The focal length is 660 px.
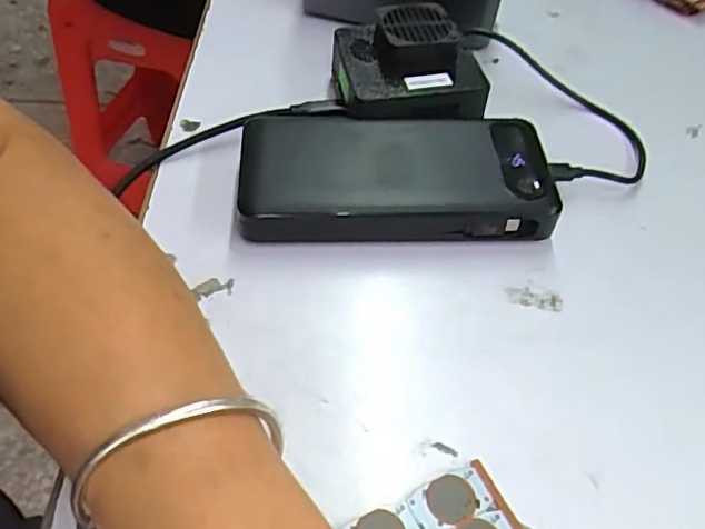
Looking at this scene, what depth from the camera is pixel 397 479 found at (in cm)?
25.2

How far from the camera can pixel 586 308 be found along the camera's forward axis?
31.6 centimetres

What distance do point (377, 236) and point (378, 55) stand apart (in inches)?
4.86

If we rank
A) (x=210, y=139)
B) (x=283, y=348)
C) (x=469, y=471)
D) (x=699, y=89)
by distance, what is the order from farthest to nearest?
(x=699, y=89)
(x=210, y=139)
(x=283, y=348)
(x=469, y=471)

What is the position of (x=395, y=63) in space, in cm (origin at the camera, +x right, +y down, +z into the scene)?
(2.4, -11.4, 37.3)

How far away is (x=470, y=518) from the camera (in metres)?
0.24

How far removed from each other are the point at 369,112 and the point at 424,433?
0.592 feet

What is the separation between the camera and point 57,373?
21.0cm

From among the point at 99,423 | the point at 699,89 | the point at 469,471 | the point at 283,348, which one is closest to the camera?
the point at 99,423

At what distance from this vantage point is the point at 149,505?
18.4 centimetres

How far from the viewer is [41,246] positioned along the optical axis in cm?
23.3

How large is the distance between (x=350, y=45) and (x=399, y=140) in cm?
8.9

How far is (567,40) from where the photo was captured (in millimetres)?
472

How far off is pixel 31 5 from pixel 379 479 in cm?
192.5

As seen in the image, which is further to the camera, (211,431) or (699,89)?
(699,89)

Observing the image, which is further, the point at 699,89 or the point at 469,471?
the point at 699,89

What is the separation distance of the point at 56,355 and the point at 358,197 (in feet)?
0.52

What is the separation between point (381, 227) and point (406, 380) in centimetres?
8.1

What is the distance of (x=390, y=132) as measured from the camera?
34.9 centimetres

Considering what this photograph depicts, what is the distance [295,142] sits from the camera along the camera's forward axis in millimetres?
342

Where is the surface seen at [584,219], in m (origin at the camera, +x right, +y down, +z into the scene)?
(0.123, -0.024, 0.349)

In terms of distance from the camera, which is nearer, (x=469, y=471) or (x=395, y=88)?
(x=469, y=471)

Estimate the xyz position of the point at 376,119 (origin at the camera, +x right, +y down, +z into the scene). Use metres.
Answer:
(0.013, -0.079, 0.357)
